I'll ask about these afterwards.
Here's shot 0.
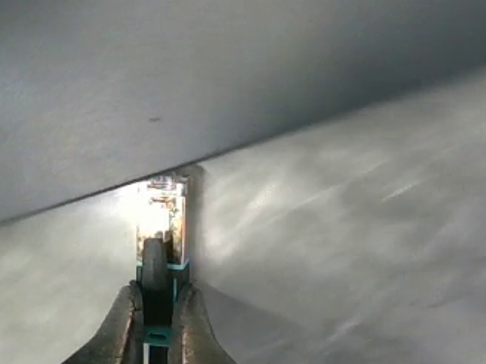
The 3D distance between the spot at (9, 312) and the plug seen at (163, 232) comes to 0.056m.
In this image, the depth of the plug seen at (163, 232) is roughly 0.139m.
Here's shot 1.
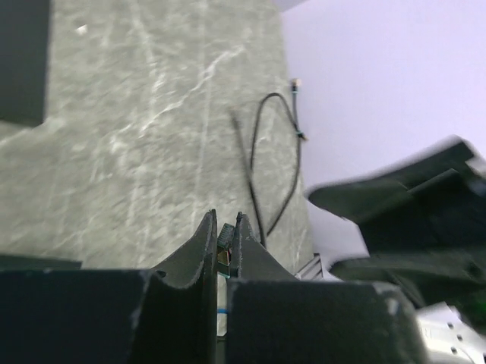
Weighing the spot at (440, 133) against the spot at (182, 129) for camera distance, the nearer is the spot at (182, 129).
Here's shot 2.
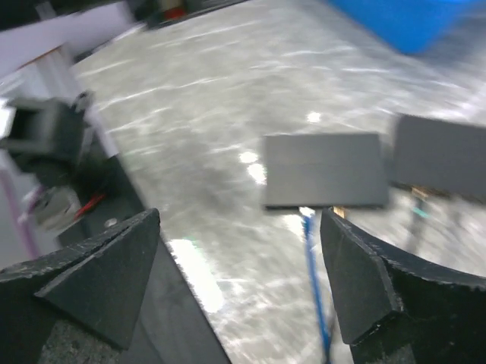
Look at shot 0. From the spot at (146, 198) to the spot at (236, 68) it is 0.037m.
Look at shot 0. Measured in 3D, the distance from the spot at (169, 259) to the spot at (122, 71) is 0.046m.
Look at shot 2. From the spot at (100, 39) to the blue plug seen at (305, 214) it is 0.522m.
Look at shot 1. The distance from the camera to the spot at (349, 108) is 0.774m.
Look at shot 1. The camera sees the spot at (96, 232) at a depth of 0.302m.
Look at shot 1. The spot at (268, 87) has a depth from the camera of 0.705m.
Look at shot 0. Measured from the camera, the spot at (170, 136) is 0.140m away.
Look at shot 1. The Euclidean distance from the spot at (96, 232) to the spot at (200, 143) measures 0.214m.
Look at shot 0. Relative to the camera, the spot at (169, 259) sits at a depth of 0.141m.
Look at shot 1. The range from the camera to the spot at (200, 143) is 0.463m.
